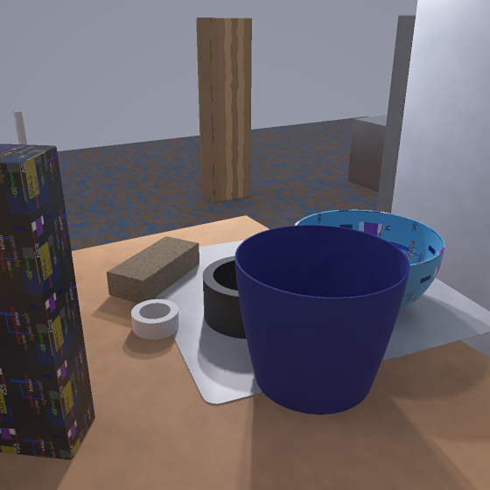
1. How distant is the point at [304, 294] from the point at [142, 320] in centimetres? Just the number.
16.2
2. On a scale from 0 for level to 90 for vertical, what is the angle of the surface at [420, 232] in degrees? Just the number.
87
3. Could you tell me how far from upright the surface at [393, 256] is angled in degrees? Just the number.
4
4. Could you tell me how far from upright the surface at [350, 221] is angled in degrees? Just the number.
5
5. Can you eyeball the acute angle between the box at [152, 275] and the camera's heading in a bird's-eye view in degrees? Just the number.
26
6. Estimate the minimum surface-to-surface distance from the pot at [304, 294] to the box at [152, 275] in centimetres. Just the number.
15.0
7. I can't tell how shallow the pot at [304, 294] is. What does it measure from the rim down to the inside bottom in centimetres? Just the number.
11.6
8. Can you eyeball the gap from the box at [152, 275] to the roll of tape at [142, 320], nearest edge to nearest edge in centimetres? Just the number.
2.3
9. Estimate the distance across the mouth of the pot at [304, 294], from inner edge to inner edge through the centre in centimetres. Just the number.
13.6
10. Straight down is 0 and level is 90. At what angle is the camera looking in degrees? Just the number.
66
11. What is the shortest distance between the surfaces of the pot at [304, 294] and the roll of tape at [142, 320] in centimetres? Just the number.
9.1
